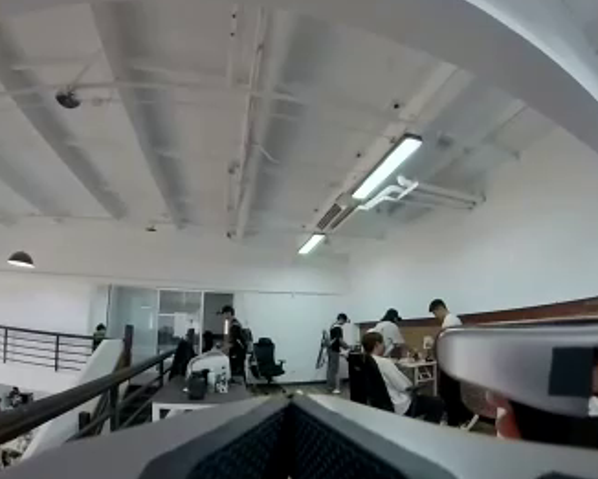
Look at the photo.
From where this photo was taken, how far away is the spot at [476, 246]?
The camera is 344 cm from the spot at [476, 246].
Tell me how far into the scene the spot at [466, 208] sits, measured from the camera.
Close to 358 cm.
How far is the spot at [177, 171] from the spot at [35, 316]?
About 484 cm, straight-line.
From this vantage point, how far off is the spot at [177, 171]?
Roughly 399 cm.
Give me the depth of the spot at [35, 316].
It's 456 cm away.
